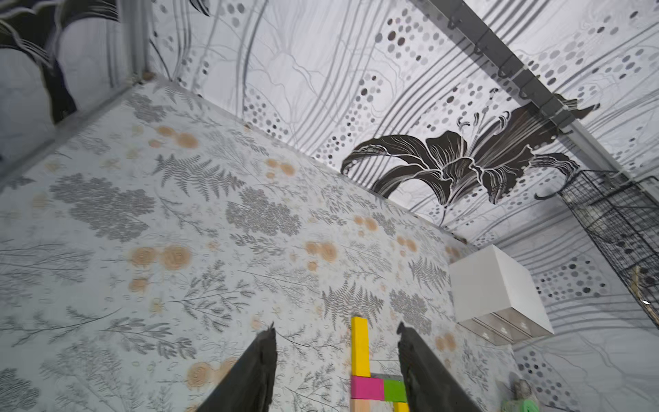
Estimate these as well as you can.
Question: The spot at pixel (591, 99) is how far from the camera? I need it in centimetres. Number only.
Answer: 50.5

Question: Guess how far the spot at pixel (407, 87) is from the lens. I need it in centimetres. Number only.
Answer: 51.9

Question: Tell me how far into the scene the spot at pixel (116, 322) sits, measured from the camera. I need it in centimetres. Number only.
Answer: 29.3

Question: what is distance of the spot at pixel (443, 152) to the camera
I need it in centimetres. Number only.
Answer: 63.9

Question: Depth reading at the spot at pixel (128, 60)? I need it in centimetres. Number only.
Answer: 47.1

